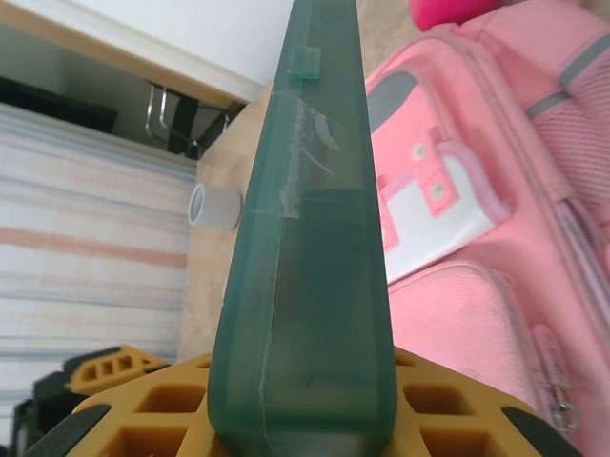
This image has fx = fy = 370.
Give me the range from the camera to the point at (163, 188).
The depth is 0.943 m.
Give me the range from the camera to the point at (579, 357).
The depth is 0.171 m.
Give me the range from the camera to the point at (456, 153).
The depth is 0.236 m.
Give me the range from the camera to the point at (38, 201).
The depth is 0.785 m.
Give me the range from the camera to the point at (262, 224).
The depth is 0.069 m.
